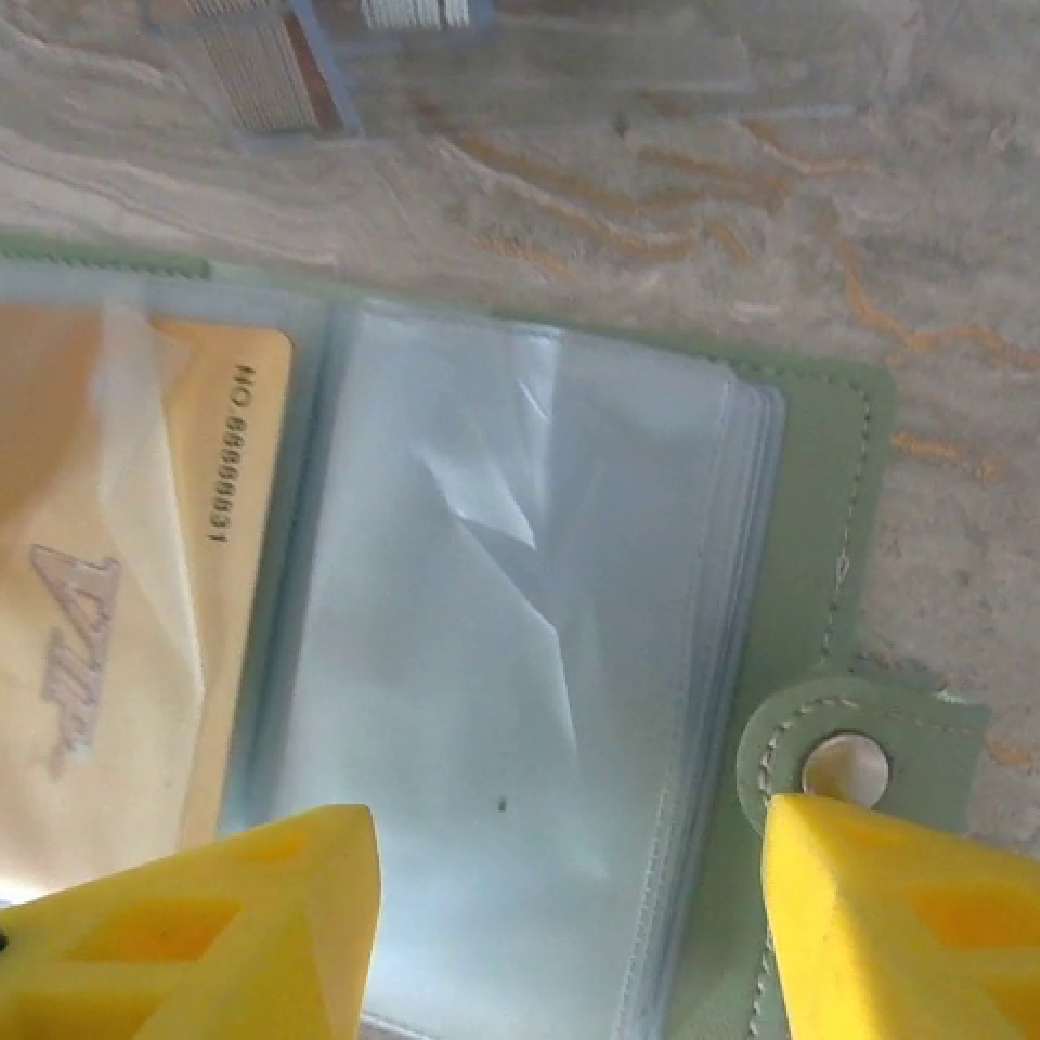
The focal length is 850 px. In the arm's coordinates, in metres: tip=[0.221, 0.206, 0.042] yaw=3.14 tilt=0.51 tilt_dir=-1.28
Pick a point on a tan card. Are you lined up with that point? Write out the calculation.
Tan card: pixel (74, 670)
Going straight down, the gripper lands at: (602, 774)
Offset right in the image ≈ -0.076 m
Offset up in the image ≈ 0.016 m
Image right, in the arm's axes = (cos(yaw), sin(yaw)) = (cos(3.14), sin(3.14)) = (-1.000, 0.002)
Image up, in the arm's axes = (-sin(yaw), cos(yaw)) = (-0.002, -1.000)
Move = offset right × image right + offset up × image up = -0.076 × (-1.000, 0.002) + 0.016 × (-0.002, -1.000) = (0.076, -0.016) m
New position = tip + move = (0.221, 0.206) + (0.076, -0.016) = (0.297, 0.190) m
Length of the move = √(0.076² + (-0.016)²) = 0.078 m
Lined up (within 0.02 m)? 0.078 ≥ 0.02, so no
